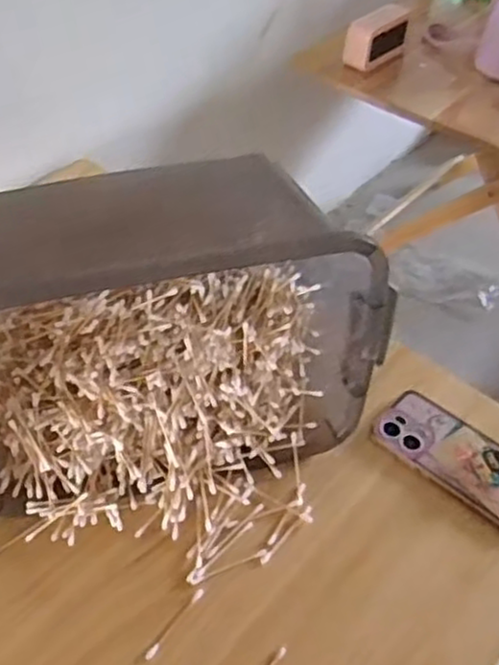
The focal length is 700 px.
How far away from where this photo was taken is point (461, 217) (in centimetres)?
170.6

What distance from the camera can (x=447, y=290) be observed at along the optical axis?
1.774m

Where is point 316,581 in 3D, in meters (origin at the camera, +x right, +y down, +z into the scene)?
(0.056, 0.215, 0.612)

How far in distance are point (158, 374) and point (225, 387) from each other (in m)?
0.066

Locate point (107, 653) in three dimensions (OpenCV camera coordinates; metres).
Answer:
(-0.116, 0.264, 0.562)

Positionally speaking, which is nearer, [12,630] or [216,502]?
[12,630]

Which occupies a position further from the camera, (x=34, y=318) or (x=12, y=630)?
(x=34, y=318)

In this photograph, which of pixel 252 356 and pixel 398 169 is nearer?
pixel 252 356

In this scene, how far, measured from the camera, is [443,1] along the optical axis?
1.749 meters

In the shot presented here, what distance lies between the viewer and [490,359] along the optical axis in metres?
1.720

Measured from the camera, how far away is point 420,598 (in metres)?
0.614

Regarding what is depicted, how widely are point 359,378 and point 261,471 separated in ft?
0.419

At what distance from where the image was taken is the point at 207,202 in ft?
1.930

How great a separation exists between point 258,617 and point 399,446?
0.227 meters

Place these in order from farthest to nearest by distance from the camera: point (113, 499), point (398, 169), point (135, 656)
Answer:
point (398, 169), point (113, 499), point (135, 656)

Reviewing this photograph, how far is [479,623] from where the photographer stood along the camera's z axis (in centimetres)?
60.9

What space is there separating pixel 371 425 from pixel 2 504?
368 mm

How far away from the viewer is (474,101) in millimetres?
1227

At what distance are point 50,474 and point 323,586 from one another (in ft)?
0.853

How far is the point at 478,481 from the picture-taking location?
68.2 cm

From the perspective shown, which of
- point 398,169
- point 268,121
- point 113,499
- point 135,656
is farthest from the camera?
point 398,169

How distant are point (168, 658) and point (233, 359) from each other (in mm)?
263

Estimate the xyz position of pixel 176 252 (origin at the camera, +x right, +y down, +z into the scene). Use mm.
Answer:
(-59, -63, 559)
